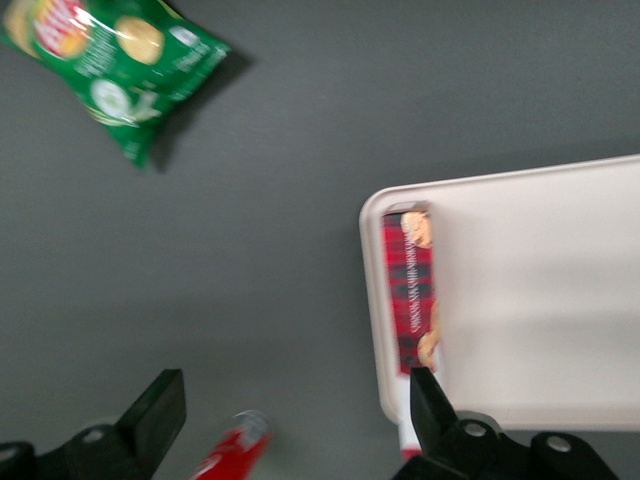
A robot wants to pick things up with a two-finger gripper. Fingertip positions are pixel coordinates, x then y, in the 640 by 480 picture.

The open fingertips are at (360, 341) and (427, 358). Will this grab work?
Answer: No

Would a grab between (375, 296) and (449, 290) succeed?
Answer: Yes

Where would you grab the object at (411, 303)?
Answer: [[377, 290], [445, 285]]

